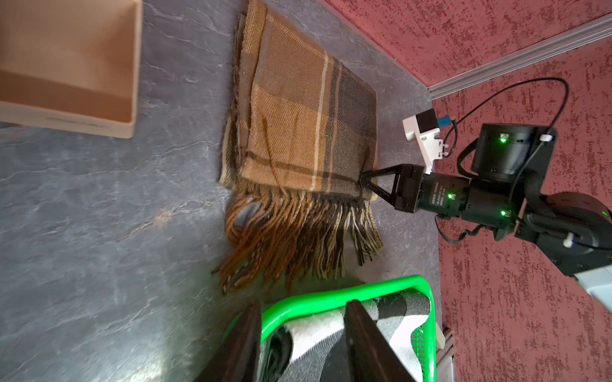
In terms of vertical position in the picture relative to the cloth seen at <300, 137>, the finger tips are further down.
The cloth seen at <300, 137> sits 24.0 centimetres from the gripper's fingertips.
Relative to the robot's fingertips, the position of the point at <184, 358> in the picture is lower.
